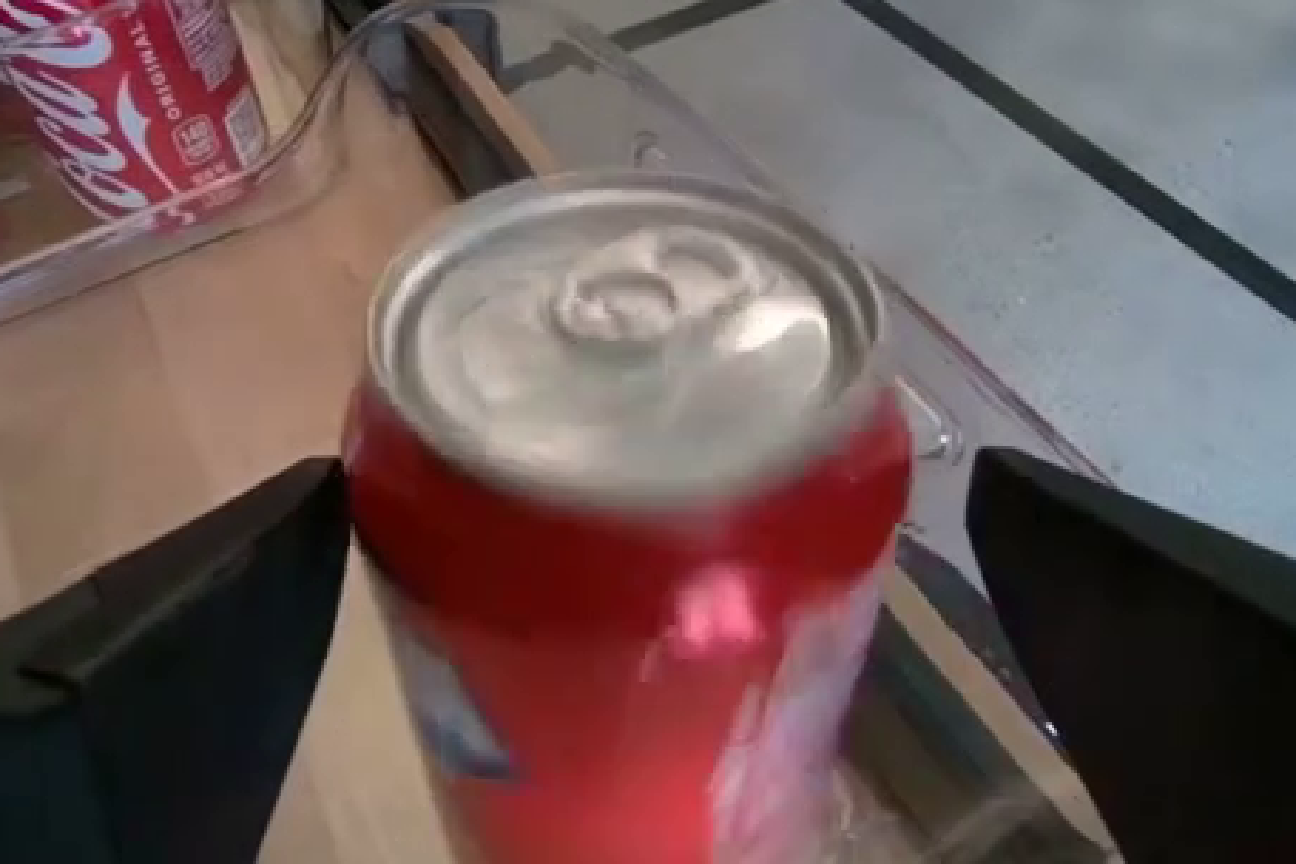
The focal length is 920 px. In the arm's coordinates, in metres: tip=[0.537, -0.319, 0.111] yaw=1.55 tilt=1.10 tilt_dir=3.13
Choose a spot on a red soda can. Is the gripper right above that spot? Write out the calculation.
Red soda can: pixel (629, 328)
Where the gripper would land: (664, 511)
Error right in the picture ≈ -0.004 m
Error up in the picture ≈ 0.005 m
Picture right, in the arm's axes = (cos(yaw), sin(yaw)) = (cos(1.55), sin(1.55)) = (0.021, 1.000)
Picture up, in the arm's axes = (-sin(yaw), cos(yaw)) = (-1.000, 0.021)
Move = error right * picture right + error up * picture up = -0.004 * (0.021, 1.000) + 0.005 * (-1.000, 0.021) = (-0.005, -0.004) m
Goal = tip + move = (0.537, -0.319) + (-0.005, -0.004) = (0.532, -0.323) m
Length of the move = sqrt((-0.005)^2 + (-0.004)^2) = 0.006 m
Lined up (within 0.02 m)? 0.006 < 0.02, so yes
